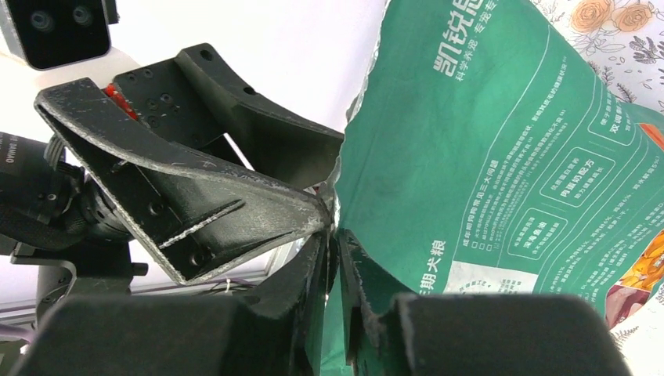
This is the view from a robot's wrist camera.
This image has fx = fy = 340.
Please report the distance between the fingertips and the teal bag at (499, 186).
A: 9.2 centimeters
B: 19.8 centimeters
A: 9.2 centimeters

